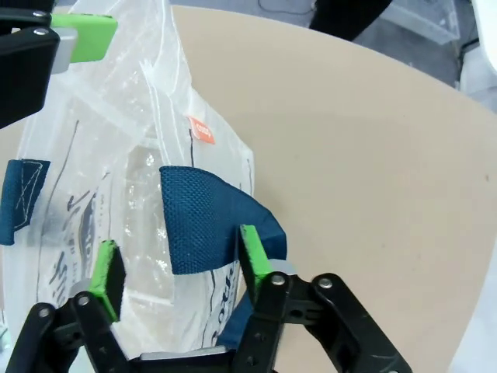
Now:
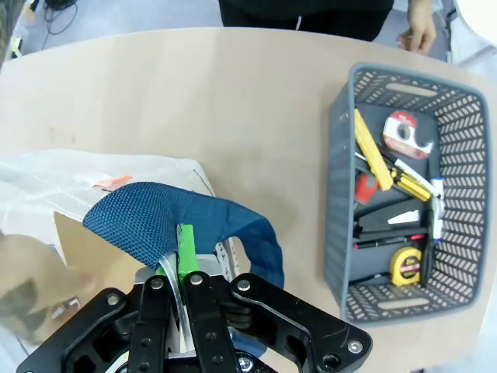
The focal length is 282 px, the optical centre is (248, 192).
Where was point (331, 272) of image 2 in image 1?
hidden
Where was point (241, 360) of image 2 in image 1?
on the gripper
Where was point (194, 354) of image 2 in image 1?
on the gripper
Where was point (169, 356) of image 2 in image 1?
on the gripper
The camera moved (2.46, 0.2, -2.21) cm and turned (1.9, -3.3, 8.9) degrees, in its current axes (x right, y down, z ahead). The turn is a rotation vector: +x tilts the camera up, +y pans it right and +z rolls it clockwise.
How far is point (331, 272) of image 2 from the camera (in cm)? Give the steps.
Same point in image 1: hidden, so can't triangulate
Depth by eye: about 30.0 cm
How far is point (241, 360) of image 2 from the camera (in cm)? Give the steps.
Same point in image 1: it moves with the camera, so can't triangulate
Depth by eye: about 7.3 cm
